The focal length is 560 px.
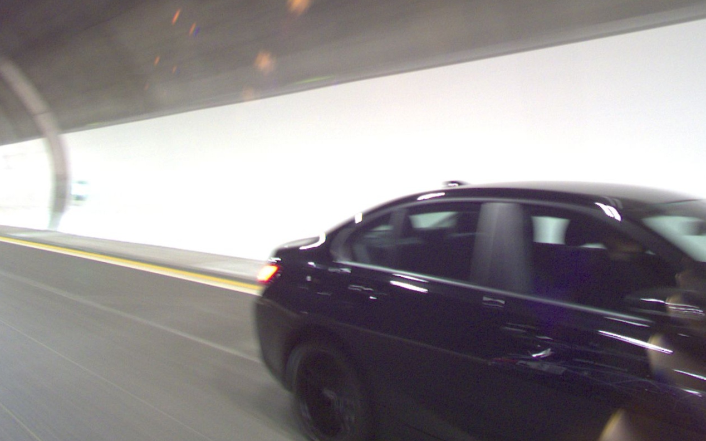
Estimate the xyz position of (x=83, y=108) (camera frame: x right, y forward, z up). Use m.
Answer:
(-7.48, 16.09, 3.06)

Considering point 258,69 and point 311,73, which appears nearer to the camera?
point 311,73

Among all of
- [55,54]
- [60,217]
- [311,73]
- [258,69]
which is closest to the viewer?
[311,73]

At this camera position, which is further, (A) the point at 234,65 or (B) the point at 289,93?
(A) the point at 234,65

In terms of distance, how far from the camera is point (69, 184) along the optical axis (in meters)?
18.2

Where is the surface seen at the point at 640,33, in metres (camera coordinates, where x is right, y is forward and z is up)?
(3.07, 5.53, 1.93)

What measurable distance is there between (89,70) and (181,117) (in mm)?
3558

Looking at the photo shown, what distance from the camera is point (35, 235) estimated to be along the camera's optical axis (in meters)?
18.3

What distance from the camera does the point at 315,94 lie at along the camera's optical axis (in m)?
9.35

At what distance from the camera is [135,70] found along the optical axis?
12993 mm

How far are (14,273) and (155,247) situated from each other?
375 cm

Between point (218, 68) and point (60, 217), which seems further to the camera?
point (60, 217)

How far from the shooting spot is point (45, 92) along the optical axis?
17.0m

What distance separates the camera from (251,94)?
10609mm

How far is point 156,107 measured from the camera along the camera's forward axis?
13.3 m

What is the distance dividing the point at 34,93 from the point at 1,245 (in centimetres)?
483

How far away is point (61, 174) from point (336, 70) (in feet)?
43.9

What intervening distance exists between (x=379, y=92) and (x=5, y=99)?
639 inches

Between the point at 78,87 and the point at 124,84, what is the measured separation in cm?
251

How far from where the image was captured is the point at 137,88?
13459 millimetres

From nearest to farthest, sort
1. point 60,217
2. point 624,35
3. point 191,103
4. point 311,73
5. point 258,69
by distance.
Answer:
point 624,35 → point 311,73 → point 258,69 → point 191,103 → point 60,217

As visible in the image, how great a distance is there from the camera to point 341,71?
8781mm

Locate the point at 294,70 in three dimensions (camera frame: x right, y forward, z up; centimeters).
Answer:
(-97, 942, 248)
